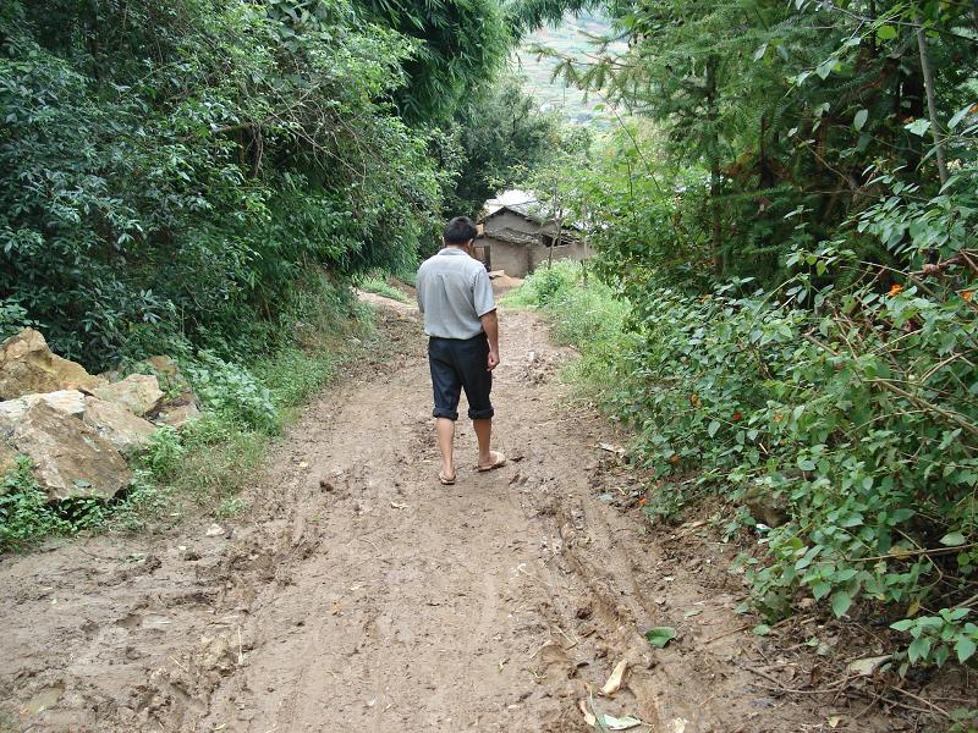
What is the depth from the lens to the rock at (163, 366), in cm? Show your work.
Opposite edges: (145, 361), (177, 368)
Actual span parallel to the image plane ~ 32.0 cm
Apparent span = sqrt((177 - 145)**2 + (368 - 361)**2) = 33 px
Focal length ~ 770 px
Distance from the camera = focal length * actual span / apparent span = 770 * 32.0 / 33 = 746.7 cm
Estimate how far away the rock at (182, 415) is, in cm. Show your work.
Opposite edges: (159, 422), (196, 406)
Actual span parallel to the image plane ~ 35.9 cm
Apparent span = sqrt((196 - 159)**2 + (422 - 406)**2) = 40 px
Distance from the camera = focal length * actual span / apparent span = 770 * 35.9 / 40 = 691.1 cm
